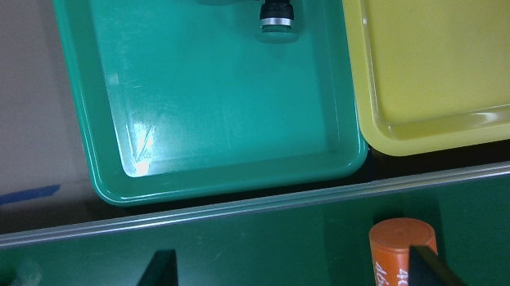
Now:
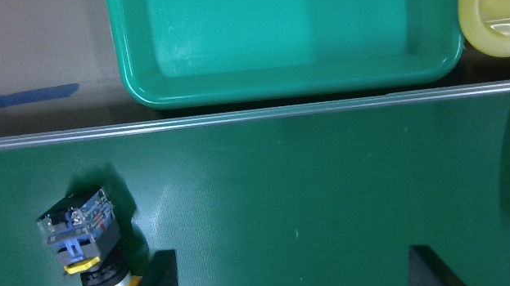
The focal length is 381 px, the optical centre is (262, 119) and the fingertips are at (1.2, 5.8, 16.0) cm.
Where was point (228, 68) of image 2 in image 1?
[181, 168]
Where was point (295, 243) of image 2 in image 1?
out of view
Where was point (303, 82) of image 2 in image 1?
[238, 181]
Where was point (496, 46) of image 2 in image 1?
[390, 146]
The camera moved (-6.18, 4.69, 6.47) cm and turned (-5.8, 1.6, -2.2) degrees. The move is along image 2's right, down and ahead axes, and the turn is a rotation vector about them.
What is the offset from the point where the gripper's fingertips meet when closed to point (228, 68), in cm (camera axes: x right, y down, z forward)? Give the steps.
Same point in image 1: (181, 168)
Lens distortion: small
Without the rotation = (181, 168) rotated by (5.8, -1.6, 2.2) degrees = (169, 126)
Shift in x = 169 - 228 = -59 px
Pixels from centre = 169 - 262 = -93 px
Depth = (focal length · move right - pixels from centre · move ahead) / shift = (381 · (-6.18) - (-93) · 6.47) / (-59) = (-2354.58 - (-601.71)) / (-59) = -1752.87 / (-59) = 29.7 cm
Right of the camera = (x - centre x) · depth / focal length = (228 - 262) · 29.7 / 381 = -2.7 cm
Down from the camera = (y - centre y) · depth / focal length = (68 - 119) · 29.7 / 381 = -4.0 cm
From the fingertips = (right, down, depth) - fingertips = (-2.7, -4.0, 29.7) - (1.2, 5.8, 16.0) = (-3.9, -9.8, 13.7) cm
Is that point where the fingertips would close? no
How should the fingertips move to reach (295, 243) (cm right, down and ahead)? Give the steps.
Same point in image 1: out of view, so can't triangulate
Depth by eye ≈ 26.2 cm
Right of the camera = (x - centre x) · depth / focal length = (295 - 262) · 26.2 / 381 = 2.3 cm
Down from the camera = (y - centre y) · depth / focal length = (243 - 119) · 26.2 / 381 = 8.5 cm
From the fingertips = (right, down, depth) - fingertips = (2.3, 8.5, 26.2) - (1.2, 5.8, 16.0) = (1.1, 2.7, 10.2) cm
Is that point where the fingertips would close? no
